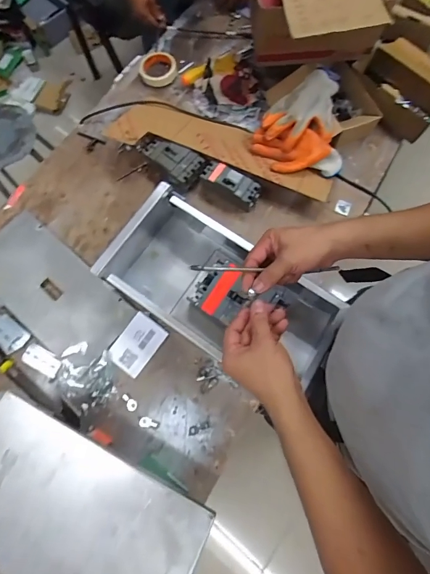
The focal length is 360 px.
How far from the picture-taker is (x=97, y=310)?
739 millimetres

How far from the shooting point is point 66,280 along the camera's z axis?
75.7 cm

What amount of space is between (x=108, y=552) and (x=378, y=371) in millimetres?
499

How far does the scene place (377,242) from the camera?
433mm

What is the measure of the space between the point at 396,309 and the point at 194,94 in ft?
2.45

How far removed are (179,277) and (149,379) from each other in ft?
0.68

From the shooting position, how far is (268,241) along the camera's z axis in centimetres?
46.7

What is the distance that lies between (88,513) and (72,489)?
42 mm

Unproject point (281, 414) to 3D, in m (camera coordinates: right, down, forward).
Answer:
(0.071, 0.131, 0.404)

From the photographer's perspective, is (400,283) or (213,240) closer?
(400,283)

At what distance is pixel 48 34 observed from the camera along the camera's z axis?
156.2 centimetres

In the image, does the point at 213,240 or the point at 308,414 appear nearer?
the point at 308,414

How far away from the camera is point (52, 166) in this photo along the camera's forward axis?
837 millimetres

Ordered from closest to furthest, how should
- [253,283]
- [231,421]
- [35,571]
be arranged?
[253,283] < [35,571] < [231,421]

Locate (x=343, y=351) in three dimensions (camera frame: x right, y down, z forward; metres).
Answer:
(0.149, 0.071, 0.426)

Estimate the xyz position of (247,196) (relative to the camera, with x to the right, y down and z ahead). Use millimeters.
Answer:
(71, -199, 747)

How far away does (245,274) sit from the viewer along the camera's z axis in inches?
18.55

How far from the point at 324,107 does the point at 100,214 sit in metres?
0.57

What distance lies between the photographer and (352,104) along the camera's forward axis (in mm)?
808

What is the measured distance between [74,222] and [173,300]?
0.29m

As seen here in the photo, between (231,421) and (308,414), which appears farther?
(231,421)

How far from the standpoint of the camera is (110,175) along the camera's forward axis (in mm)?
820

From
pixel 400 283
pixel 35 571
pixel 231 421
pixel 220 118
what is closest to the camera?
pixel 400 283
